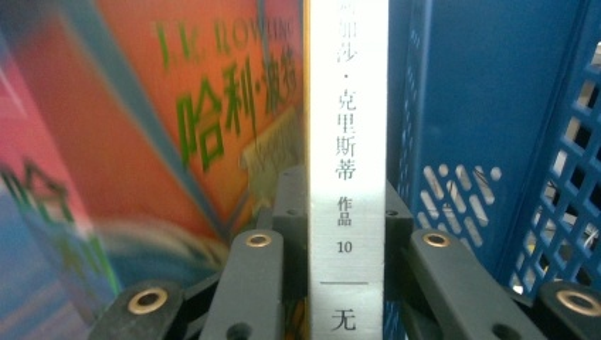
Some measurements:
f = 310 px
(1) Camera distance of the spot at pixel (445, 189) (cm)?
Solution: Approximately 21.8 cm.
